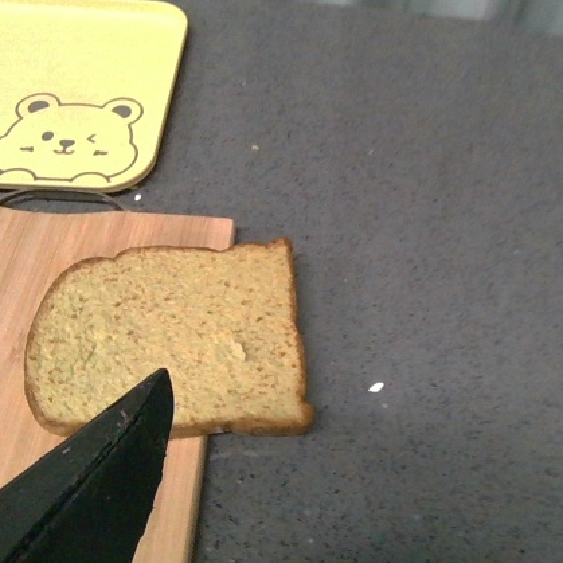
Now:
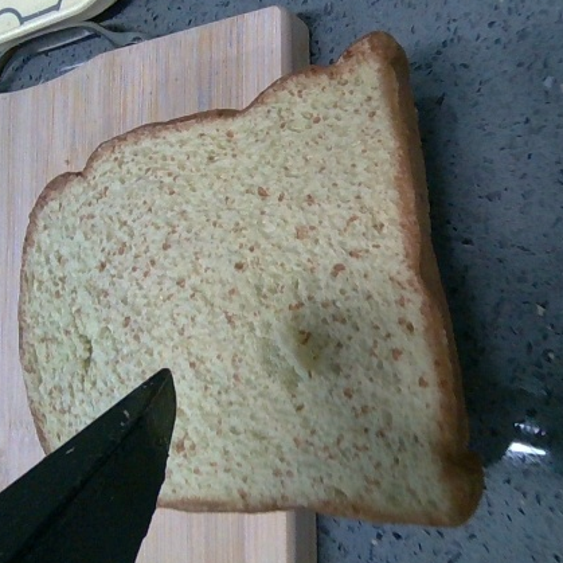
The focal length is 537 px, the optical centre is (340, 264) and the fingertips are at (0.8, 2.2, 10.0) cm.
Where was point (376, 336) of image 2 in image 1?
[274, 346]
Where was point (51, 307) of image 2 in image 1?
[66, 323]
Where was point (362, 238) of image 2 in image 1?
[272, 308]
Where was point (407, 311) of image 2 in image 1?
[289, 337]
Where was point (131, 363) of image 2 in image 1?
[127, 354]
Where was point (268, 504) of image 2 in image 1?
[208, 421]
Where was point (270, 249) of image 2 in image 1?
[228, 307]
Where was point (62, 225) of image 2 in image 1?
[88, 281]
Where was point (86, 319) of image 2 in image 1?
[96, 330]
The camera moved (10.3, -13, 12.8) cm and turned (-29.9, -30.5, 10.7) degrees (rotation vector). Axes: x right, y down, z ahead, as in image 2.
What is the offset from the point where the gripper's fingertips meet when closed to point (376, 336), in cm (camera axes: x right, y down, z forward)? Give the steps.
In image 1: (274, 346)
Lens distortion: small
Corrected for the turn = (274, 346) rotated by (29.9, 30.5, -10.7) degrees = (574, 25)
Shift in y = 25 - 336 = -311 px
Pixels from centre = 25 - 264 = -239 px
Depth = (focal length · move down - pixels from centre · move ahead) / shift = (537 · (-13) - (-239) · 12.8) / (-311) = (-6981 - (-3059.2)) / (-311) = -3921.8 / (-311) = 12.6 cm
Right of the camera = (x - centre x) · depth / focal length = (376 - 340) · 12.6 / 537 = 0.8 cm
Down from the camera = (y - centre y) · depth / focal length = (336 - 264) · 12.6 / 537 = 1.7 cm
From the fingertips = (right, down, depth) - fingertips = (0.8, 1.7, 12.6) - (0.8, 2.2, 10.0) = (0.0, -0.5, 2.6) cm
Between the fingers? no
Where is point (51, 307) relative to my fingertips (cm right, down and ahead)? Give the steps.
In image 1: (66, 323)
Lens distortion: small
Corrected for the turn = (66, 323) rotated by (29.9, 30.5, -10.7) degrees = (358, 56)
Shift in x = 358 - 51 = 307 px
Pixels from centre = 358 - 340 = 18 px
Depth = (focal length · move right - pixels from centre · move ahead) / shift = (537 · 10.3 - 18 · 12.8) / 307 = (5531.1 - 230.4) / 307 = 5300.7 / 307 = 17.3 cm
Right of the camera = (x - centre x) · depth / focal length = (51 - 340) · 17.3 / 537 = -9.3 cm
Down from the camera = (y - centre y) · depth / focal length = (307 - 264) · 17.3 / 537 = 1.4 cm
From the fingertips = (right, down, depth) - fingertips = (-9.3, 1.4, 17.3) - (0.8, 2.2, 10.0) = (-10.1, -0.8, 7.3) cm
Between the fingers? no
